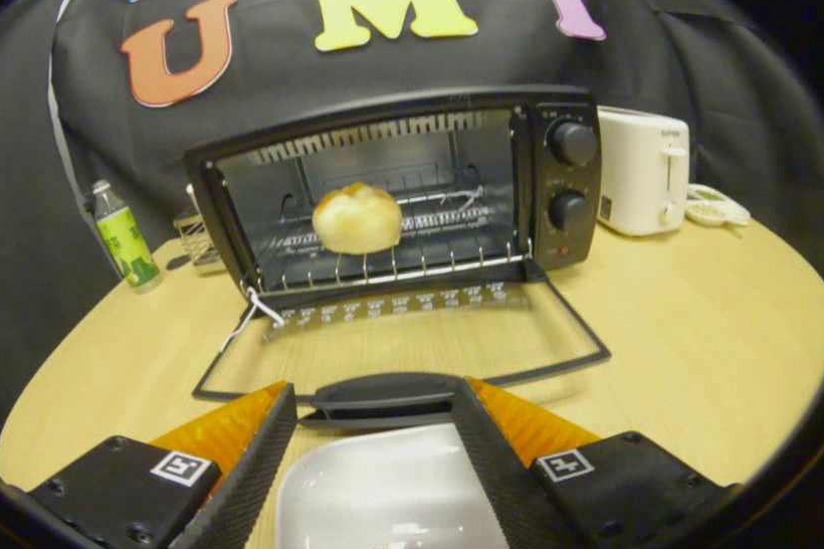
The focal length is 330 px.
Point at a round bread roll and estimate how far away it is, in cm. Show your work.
Pixel: (357, 218)
Edges: (315, 231), (400, 208)
Size in the image = sqrt((400 - 315)^2 + (231 - 208)^2) = 88 px
Physical size ≈ 6.9 cm
Depth = focal length * physical size / size in the image = 330 * 6.9 / 88 = 25.9 cm
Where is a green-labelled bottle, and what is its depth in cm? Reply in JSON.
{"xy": [124, 236], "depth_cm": 37.9}
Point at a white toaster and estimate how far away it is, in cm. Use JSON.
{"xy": [643, 172], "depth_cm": 24.3}
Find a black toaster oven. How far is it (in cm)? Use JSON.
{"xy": [408, 194], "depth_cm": 43.1}
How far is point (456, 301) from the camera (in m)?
0.28
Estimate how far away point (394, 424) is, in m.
0.16
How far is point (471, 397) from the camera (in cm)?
12.0
